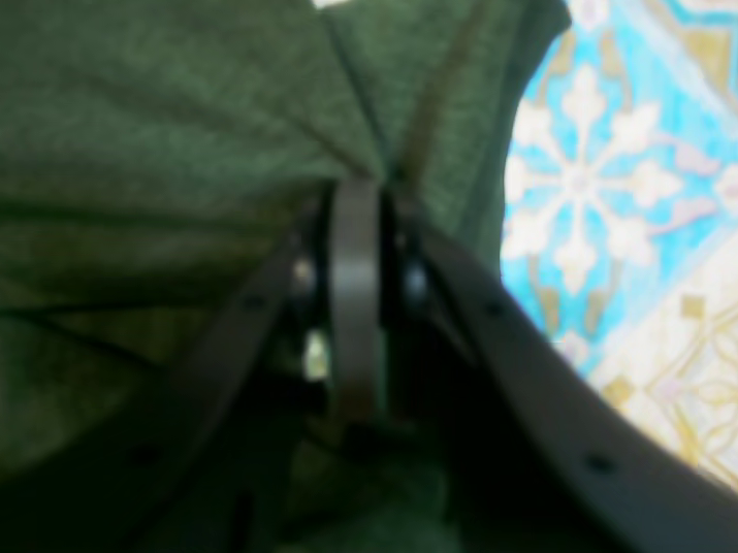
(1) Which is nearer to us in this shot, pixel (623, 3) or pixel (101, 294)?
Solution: Between pixel (623, 3) and pixel (101, 294), the one more in the foreground is pixel (101, 294).
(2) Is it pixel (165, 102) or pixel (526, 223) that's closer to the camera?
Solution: Of pixel (165, 102) and pixel (526, 223), the one in front from the camera's view is pixel (165, 102).
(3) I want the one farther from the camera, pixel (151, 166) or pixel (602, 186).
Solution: Between pixel (602, 186) and pixel (151, 166), the one that lies farther from the camera is pixel (602, 186).
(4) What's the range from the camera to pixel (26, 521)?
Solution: The estimated depth of pixel (26, 521) from the camera is 4.9 centimetres.
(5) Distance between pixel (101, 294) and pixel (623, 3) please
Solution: Measured in 3D, the distance from pixel (101, 294) to pixel (623, 3) is 17.0 centimetres.
